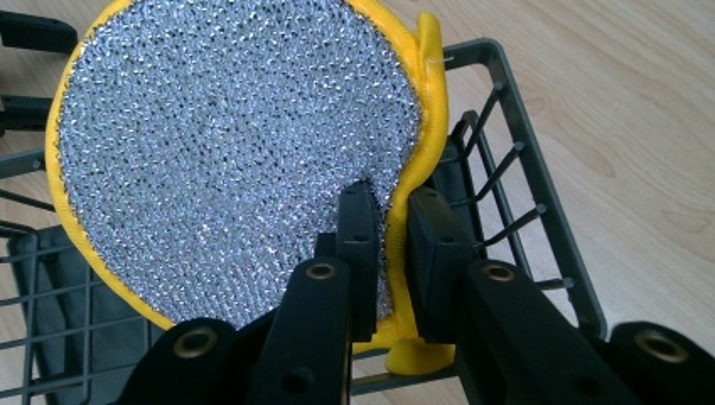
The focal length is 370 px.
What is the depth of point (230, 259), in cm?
9.4
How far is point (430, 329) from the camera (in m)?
0.08
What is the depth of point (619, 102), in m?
0.21
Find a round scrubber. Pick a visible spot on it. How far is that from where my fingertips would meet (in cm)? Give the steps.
Where the fingertips would meet: pixel (385, 223), depth ≈ 11.2 cm
Round scrubber: pixel (236, 105), depth ≈ 8.5 cm
Ahead = object depth − fingertip depth = 8.5 − 11.2 = -2.7 cm
Right of the fingertips ≈ -3.7 cm
Down from the fingertips ≈ -2.9 cm
Total distance = √(ahead² + right² + down²) = √((-2.7)² + (-3.7)² + (-2.9)²) = 5.4 cm
